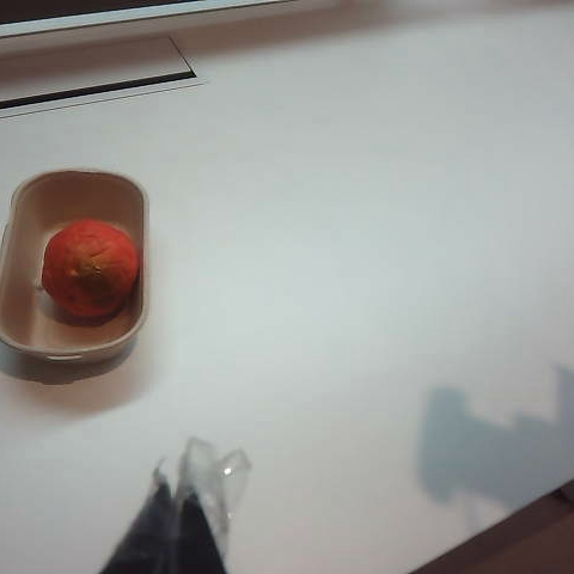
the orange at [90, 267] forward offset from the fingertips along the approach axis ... 29.1 centimeters
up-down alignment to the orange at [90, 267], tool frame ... Down 10.0 centimeters
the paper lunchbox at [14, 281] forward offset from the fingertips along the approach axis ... 31.1 centimeters
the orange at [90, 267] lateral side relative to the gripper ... Left
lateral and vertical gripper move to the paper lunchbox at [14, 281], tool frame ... Left 16.0 centimeters / down 12.3 centimeters
